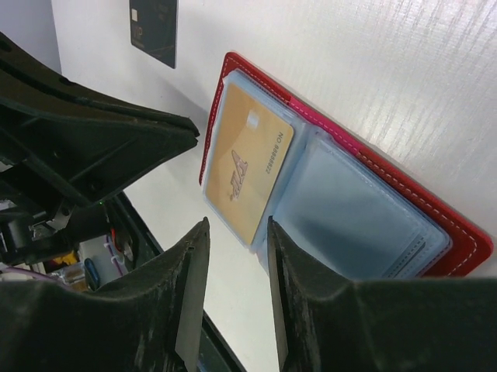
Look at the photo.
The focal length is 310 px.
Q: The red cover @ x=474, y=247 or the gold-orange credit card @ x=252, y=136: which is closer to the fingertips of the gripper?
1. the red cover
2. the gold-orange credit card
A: 2. the gold-orange credit card
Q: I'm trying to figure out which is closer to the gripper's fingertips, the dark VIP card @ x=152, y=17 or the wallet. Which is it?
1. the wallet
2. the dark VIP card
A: 1. the wallet
